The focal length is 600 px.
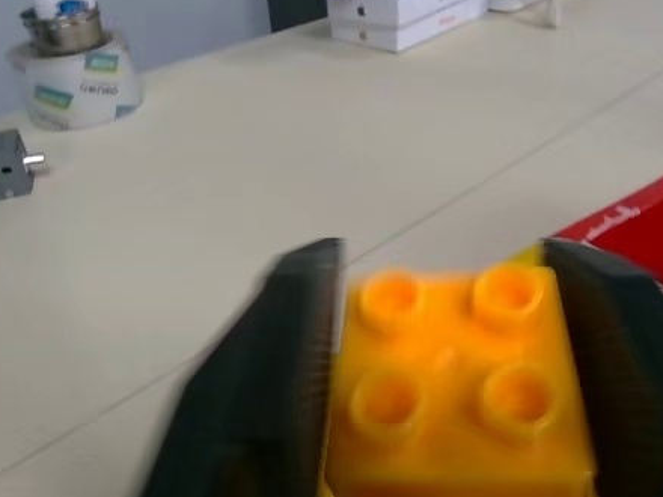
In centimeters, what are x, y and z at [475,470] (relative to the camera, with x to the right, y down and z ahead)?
(1.7, 2.6, 6.9)

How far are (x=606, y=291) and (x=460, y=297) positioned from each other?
2.0cm

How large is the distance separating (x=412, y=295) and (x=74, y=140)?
457 millimetres

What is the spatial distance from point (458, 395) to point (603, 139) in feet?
1.29

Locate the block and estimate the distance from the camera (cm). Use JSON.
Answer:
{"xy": [455, 404], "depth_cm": 7.4}

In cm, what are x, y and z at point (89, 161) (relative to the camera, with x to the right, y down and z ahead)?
(-17.7, -6.4, 45.0)

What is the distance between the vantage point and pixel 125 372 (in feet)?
0.91

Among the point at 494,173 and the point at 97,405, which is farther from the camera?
the point at 494,173

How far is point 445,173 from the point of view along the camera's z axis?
39.0 centimetres

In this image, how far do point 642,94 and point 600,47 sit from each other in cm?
12.2

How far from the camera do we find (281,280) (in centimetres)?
9.0

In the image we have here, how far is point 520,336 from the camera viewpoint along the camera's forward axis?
0.08m

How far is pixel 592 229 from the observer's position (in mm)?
204

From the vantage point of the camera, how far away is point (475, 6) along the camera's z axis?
2.152 ft

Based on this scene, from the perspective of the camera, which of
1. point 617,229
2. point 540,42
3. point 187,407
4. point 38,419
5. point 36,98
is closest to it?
point 187,407

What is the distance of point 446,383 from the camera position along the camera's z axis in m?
0.08

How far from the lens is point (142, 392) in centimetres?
26.7

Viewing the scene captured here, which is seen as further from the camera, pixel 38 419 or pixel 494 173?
pixel 494 173
